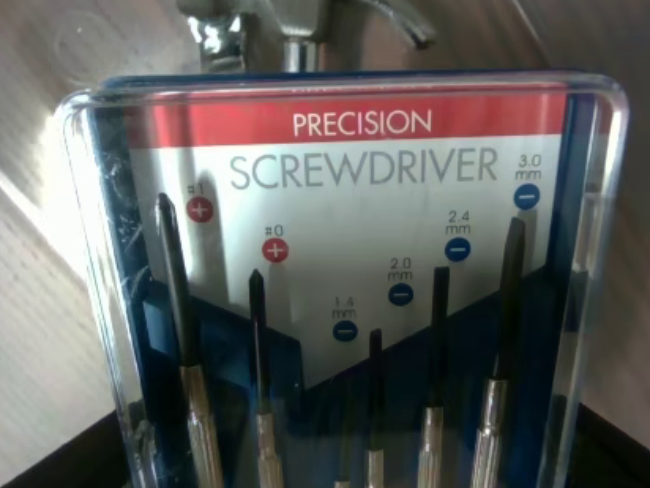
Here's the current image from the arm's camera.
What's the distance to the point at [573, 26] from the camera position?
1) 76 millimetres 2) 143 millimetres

2)

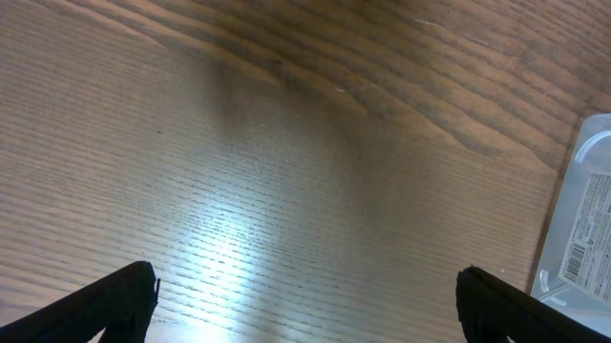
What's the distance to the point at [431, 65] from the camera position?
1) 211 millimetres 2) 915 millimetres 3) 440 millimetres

1)

